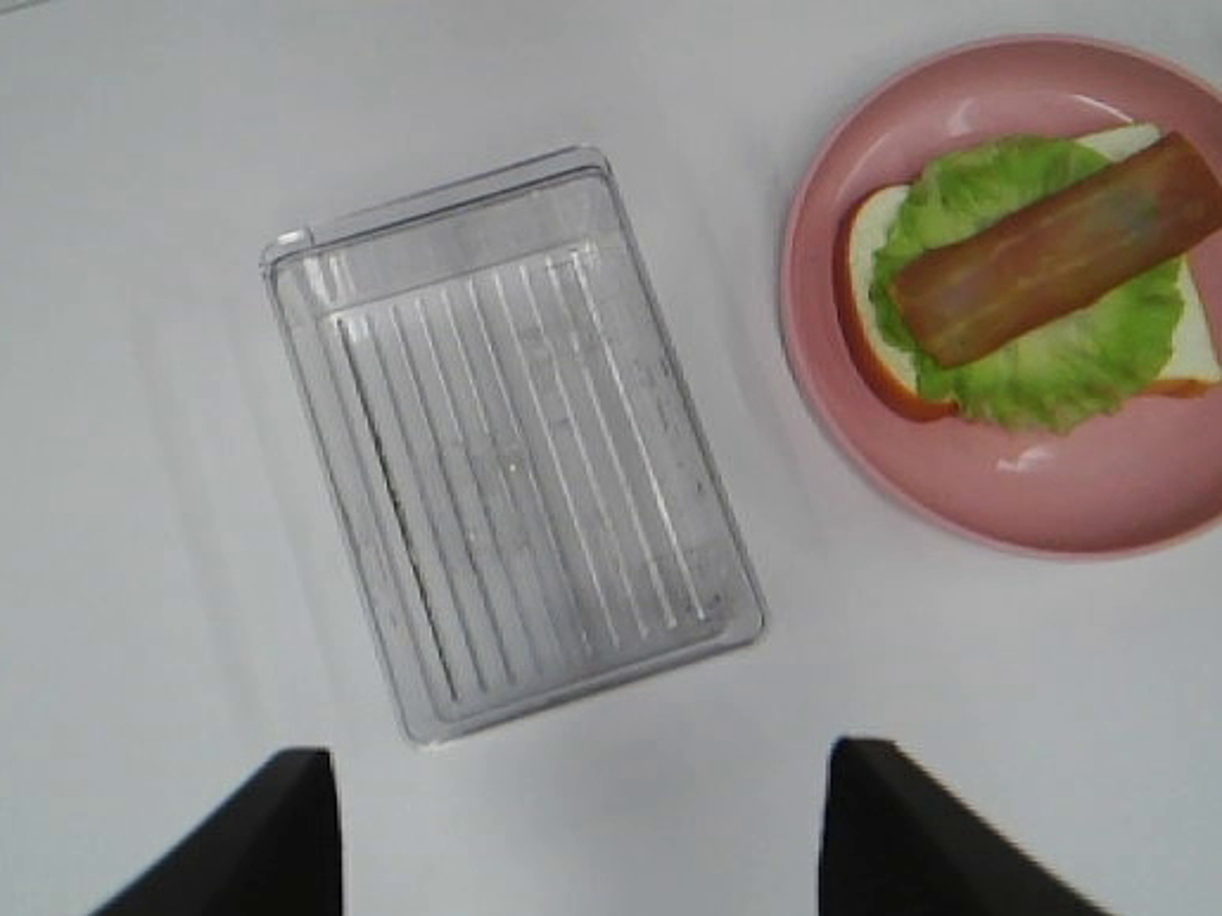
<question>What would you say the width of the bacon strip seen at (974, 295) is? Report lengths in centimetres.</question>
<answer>4.2 centimetres</answer>
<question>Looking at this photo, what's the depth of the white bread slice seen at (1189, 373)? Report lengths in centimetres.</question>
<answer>44.4 centimetres</answer>
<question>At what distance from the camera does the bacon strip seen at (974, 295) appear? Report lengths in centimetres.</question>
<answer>44.1 centimetres</answer>
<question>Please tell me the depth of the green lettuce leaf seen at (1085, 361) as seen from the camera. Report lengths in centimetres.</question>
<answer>44.1 centimetres</answer>
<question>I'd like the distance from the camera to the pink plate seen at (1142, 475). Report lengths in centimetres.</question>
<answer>45.5 centimetres</answer>
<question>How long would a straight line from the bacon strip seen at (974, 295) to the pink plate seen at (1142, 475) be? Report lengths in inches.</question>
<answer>3.8 inches</answer>
